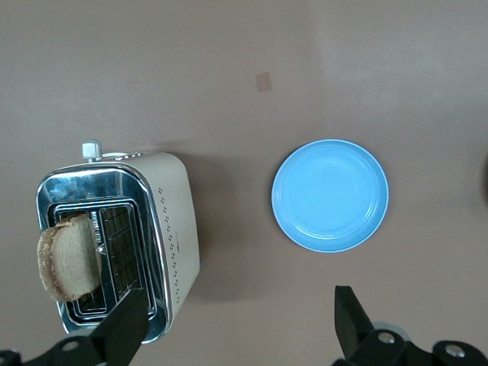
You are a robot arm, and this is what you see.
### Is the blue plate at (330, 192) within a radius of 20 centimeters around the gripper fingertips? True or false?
False

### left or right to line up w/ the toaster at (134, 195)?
I'm going with left.

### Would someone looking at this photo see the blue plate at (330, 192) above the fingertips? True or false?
True.

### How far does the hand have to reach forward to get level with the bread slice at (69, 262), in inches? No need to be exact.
8 inches.

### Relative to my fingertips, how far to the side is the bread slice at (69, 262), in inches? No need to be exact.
Close to 9 inches left.

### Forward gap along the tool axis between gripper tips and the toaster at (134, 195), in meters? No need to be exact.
It's 0.22 meters.

